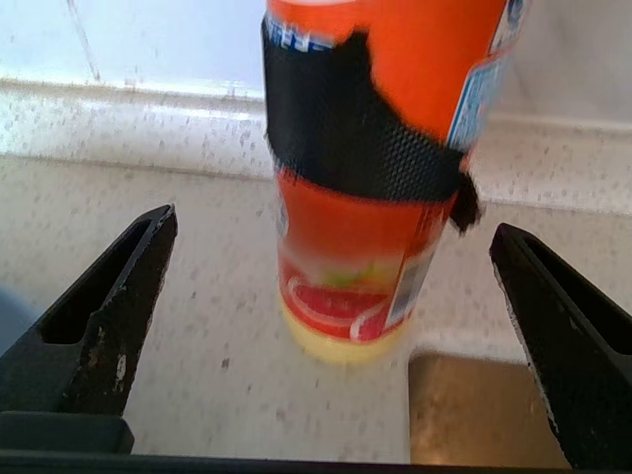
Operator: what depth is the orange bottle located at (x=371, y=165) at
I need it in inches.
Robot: 3.6
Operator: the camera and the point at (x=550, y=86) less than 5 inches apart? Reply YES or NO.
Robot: NO
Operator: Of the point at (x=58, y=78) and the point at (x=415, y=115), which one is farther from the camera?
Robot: point at (x=58, y=78)
